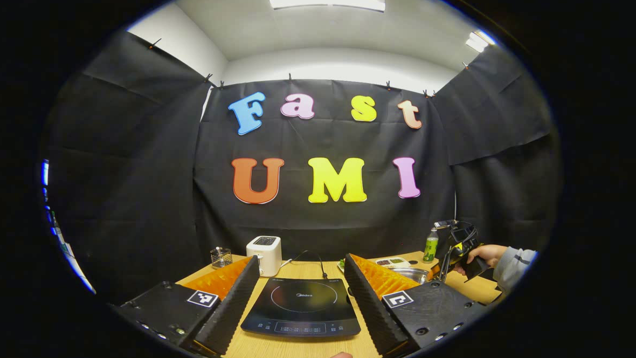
quick check: the toaster located at [265, 254] or the induction cooktop located at [302, 307] closer to cam?
the induction cooktop
how far away is the spot at pixel [177, 112] from the camera in this shot
0.705m
Depth order question: does the spot at pixel [228, 66] come after the spot at pixel [419, 231] going away from the camera? Reply YES or NO.
YES
